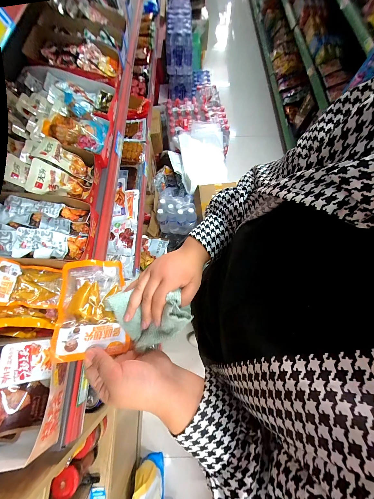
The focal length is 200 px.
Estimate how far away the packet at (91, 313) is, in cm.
30.4
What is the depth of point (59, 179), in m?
0.46
